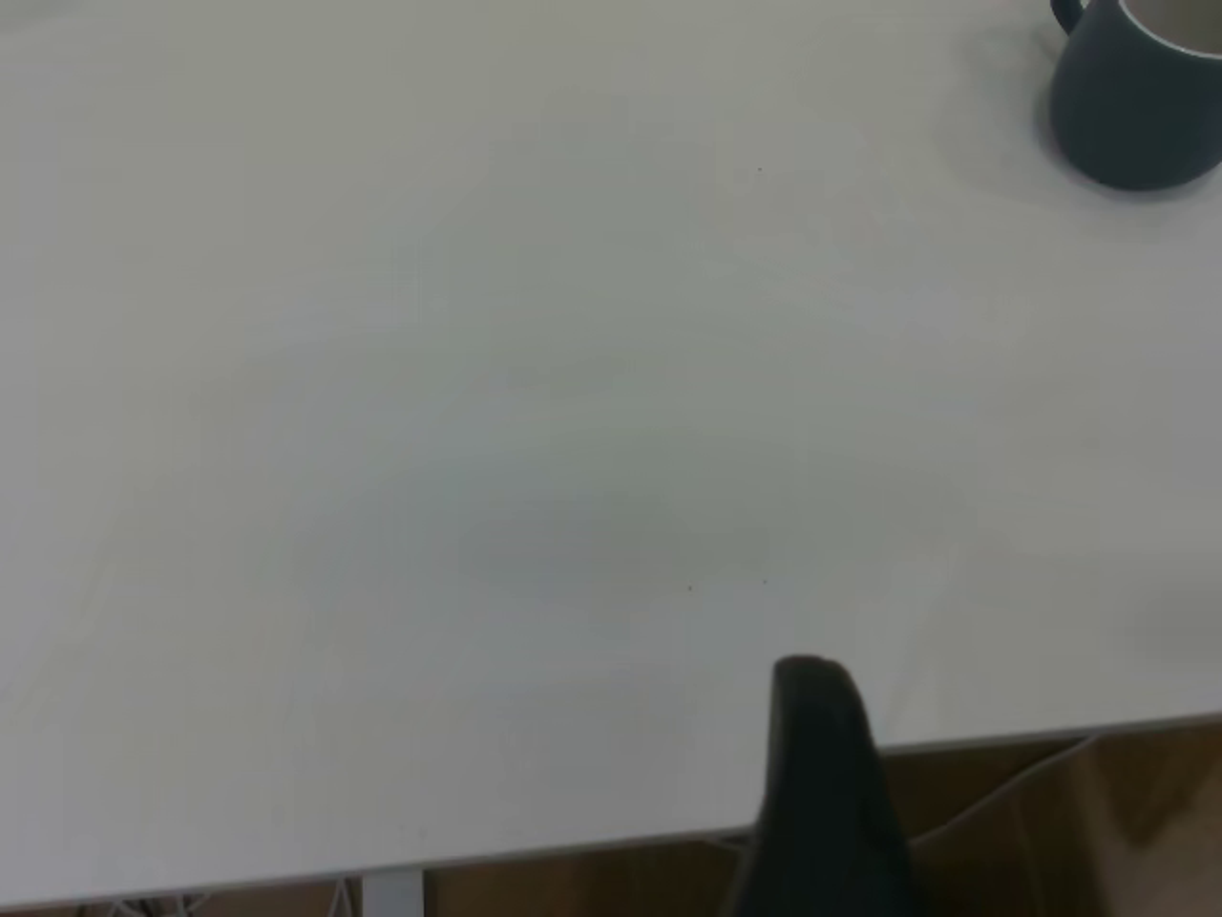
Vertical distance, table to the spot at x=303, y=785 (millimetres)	0
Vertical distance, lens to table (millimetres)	455
